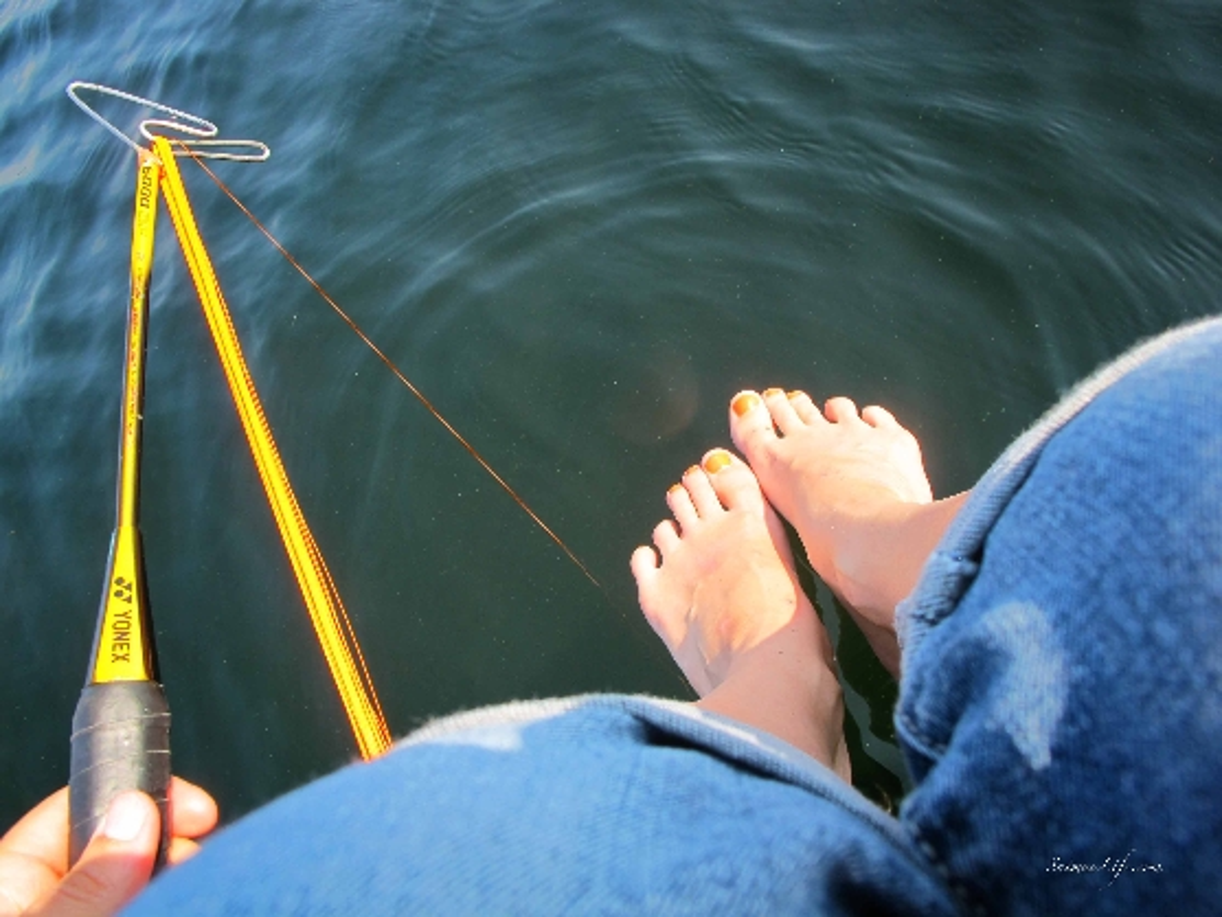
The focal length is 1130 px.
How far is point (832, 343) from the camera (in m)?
0.623
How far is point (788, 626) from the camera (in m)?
0.521
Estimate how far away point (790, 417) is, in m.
0.616
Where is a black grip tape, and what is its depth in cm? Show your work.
Position in the image: (117, 755)
Edges: (75, 861), (132, 683)
Size in the image = sqrt((132 - 75)^2 + (861 - 683)^2) = 187 px
Actual size: about 7.0 cm
Depth = focal length * actual size / size in the image = 1130 * 7.0 / 187 = 42.3 cm
